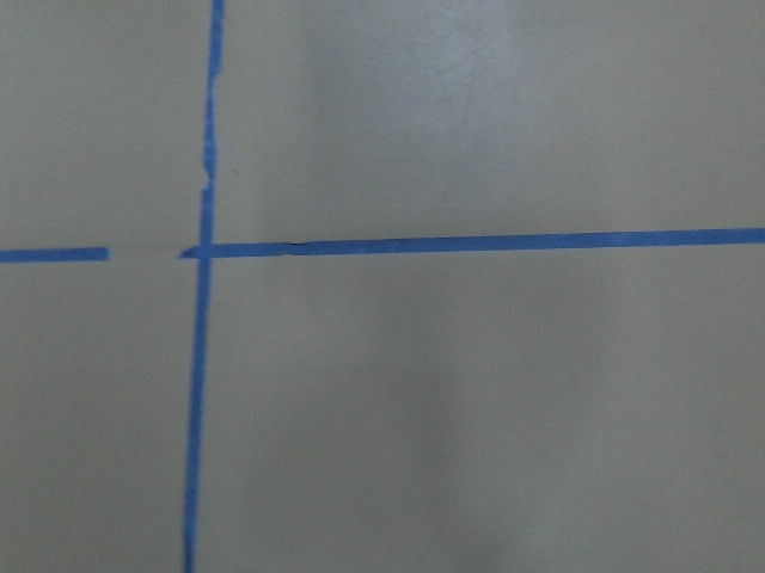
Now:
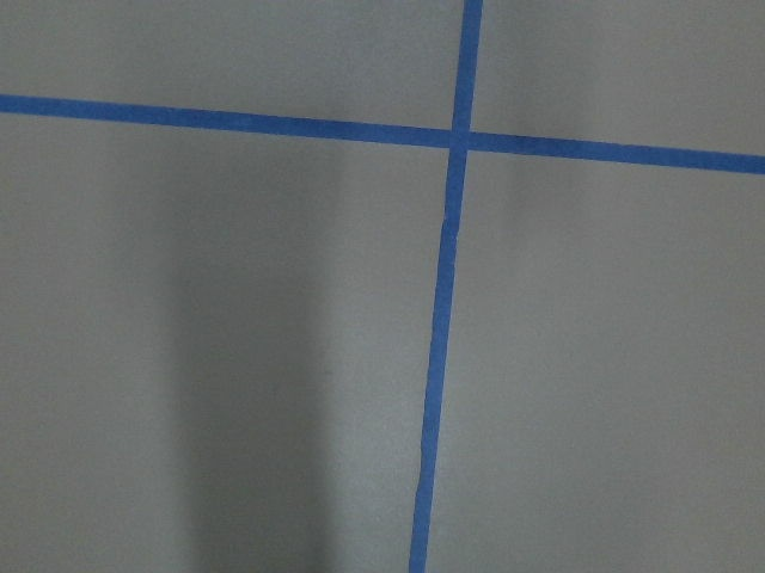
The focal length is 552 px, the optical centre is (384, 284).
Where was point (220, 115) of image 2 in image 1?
[592, 235]
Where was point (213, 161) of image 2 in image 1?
[589, 274]
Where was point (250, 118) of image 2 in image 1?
[618, 236]
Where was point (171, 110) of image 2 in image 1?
[549, 236]
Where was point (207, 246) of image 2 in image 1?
[591, 348]
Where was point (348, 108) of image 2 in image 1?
[702, 218]
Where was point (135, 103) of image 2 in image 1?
[518, 234]
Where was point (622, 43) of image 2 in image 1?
out of view
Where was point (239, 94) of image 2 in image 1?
[606, 218]
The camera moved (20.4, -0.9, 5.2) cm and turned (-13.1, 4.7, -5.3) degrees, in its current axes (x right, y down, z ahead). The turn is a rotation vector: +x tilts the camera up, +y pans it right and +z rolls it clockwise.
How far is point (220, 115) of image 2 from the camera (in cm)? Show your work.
Same point in image 1: (592, 235)
Lens distortion: small
Without the rotation = (592, 235) rotated by (13.1, -4.7, 5.3) degrees = (559, 124)
Parallax in x = 559 - 220 = 339 px
Pixels from centre = 559 - 384 = 175 px
Depth = (focal length × move right - pixels from centre × move ahead) / parallax = (552 × 20.4 - 175 × 5.2) / 339 = (11260.8 - 910) / 339 = 10350.8 / 339 = 30.5 cm
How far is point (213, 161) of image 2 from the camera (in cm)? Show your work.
Same point in image 1: (589, 274)
Lens distortion: small
Without the rotation = (589, 274) rotated by (13.1, -4.7, 5.3) degrees = (549, 164)
Parallax in x = 549 - 213 = 336 px
Pixels from centre = 549 - 384 = 165 px
Depth = (focal length × move right - pixels from centre × move ahead) / parallax = (552 × 20.4 - 165 × 5.2) / 336 = (11260.8 - 858) / 336 = 10402.8 / 336 = 31.0 cm
